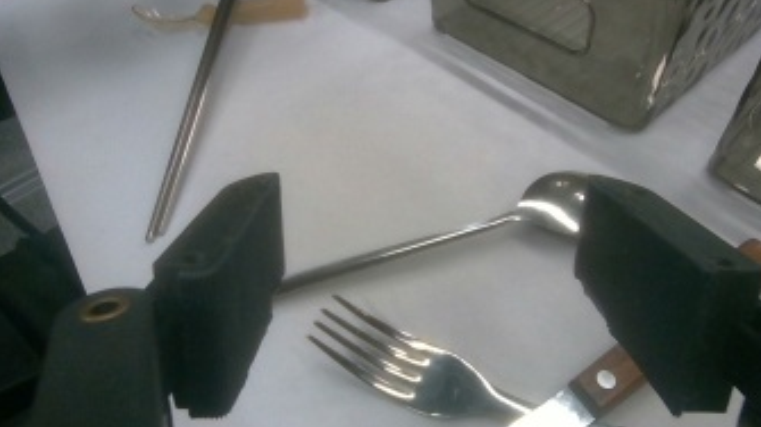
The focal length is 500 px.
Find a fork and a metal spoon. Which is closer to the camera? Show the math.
Fork: at (405, 366), depth ≈ 18.1 cm
Metal spoon: at (548, 207), depth ≈ 20.9 cm
Compare the depths: 18.1 < 20.9
Closer: fork
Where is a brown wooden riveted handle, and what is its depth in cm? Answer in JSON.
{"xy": [607, 382], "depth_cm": 15.9}
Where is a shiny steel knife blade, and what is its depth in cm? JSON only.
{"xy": [562, 423], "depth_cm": 15.6}
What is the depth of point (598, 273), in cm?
9.3
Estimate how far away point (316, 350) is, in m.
0.190
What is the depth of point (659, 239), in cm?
7.5
